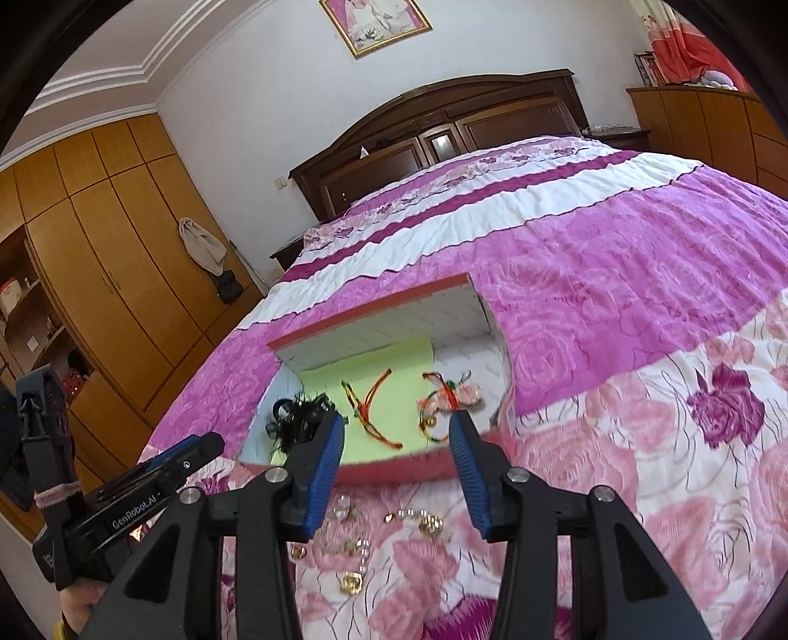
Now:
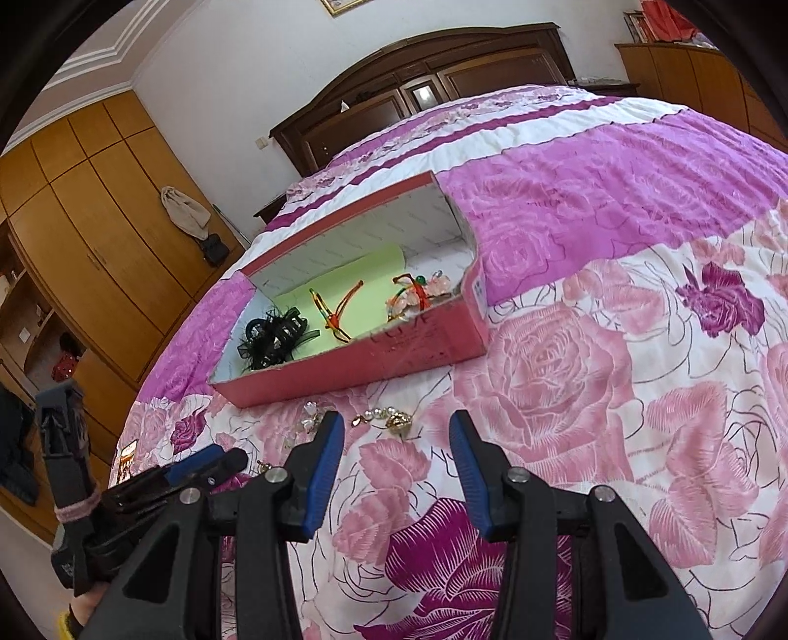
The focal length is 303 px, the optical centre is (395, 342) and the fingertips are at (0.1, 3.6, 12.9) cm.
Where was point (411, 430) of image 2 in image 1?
[442, 533]
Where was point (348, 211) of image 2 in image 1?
[381, 303]
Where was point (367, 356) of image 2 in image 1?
[403, 468]
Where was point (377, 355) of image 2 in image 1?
[413, 468]
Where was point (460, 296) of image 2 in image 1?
[497, 427]
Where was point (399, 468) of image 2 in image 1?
[430, 566]
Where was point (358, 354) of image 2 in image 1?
[395, 467]
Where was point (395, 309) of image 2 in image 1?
[426, 411]
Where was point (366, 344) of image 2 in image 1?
[404, 460]
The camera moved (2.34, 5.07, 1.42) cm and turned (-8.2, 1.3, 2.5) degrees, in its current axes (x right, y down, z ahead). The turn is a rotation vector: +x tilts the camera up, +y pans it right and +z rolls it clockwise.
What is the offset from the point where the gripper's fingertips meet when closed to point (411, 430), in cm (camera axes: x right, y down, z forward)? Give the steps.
Same point in image 1: (442, 533)
Lens distortion: too large to triangulate
Depth by eye ≈ 18.2 cm
Right of the camera ≈ 1.0 cm
Down from the camera ≈ 5.5 cm
Offset = (right, down, depth) - fingertips = (1.0, 5.5, 18.2) - (0.1, 3.6, 12.9) = (0.9, 1.9, 5.3) cm
Between the fingers? no
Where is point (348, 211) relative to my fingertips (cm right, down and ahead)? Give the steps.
Same point in image 1: (381, 303)
Lens distortion: too large to triangulate
Depth by eye ≈ 28.3 cm
Right of the camera ≈ -4.7 cm
Down from the camera ≈ -13.2 cm
Offset = (right, down, depth) - fingertips = (-4.7, -13.2, 28.3) - (0.1, 3.6, 12.9) = (-4.8, -16.8, 15.4) cm
Between the fingers? no
